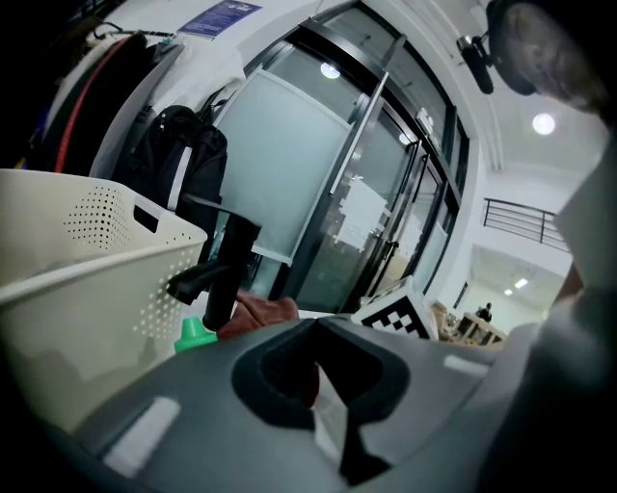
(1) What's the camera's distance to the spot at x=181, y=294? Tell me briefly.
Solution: Maybe 0.087 m.
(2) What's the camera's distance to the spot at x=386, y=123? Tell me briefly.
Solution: Maybe 1.077 m.
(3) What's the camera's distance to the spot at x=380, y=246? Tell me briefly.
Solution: Maybe 1.412 m.
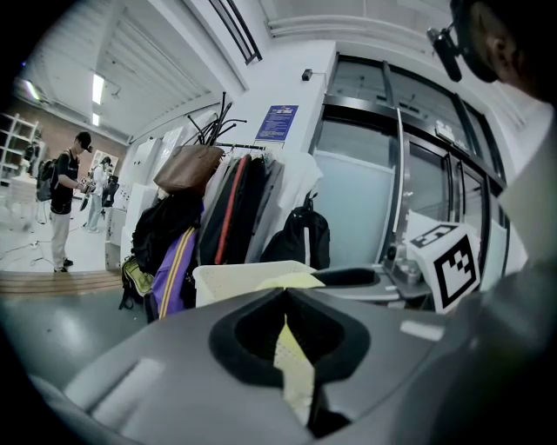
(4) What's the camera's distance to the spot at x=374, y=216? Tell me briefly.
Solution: Maybe 1.086 m.
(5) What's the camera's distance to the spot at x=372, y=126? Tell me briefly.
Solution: Maybe 1.185 m.
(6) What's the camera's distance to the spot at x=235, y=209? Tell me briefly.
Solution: Maybe 0.659 m.
